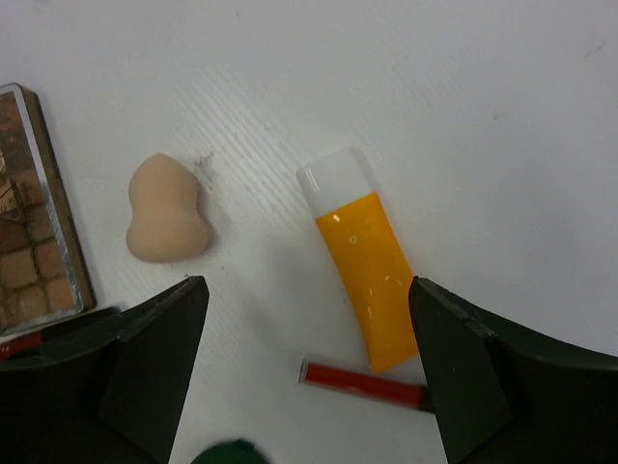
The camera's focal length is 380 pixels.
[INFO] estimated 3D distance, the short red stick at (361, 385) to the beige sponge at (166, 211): 135 millimetres
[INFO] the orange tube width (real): 35 millimetres
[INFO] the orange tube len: 117 millimetres
